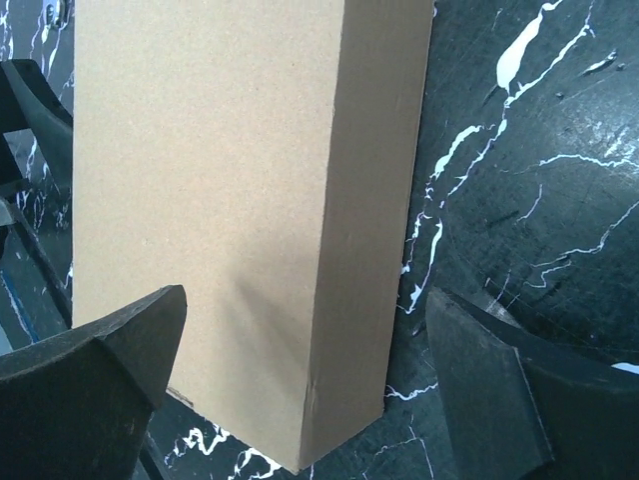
What's the camera's distance to the point at (255, 129)? Use mm. -> About 159 millimeters
What's the as-the-crow-flies distance from the point at (81, 454) to the point at (255, 129)? Use mm. -> About 114 millimeters
Given 120 millimeters, is the point at (162, 223) nearer the camera than that? -> No
What's the range from the camera to the point at (355, 32)? Use mm. -> About 142 millimeters
How much distance separates the camera from the point at (179, 58)? Use mm. -> About 183 millimeters
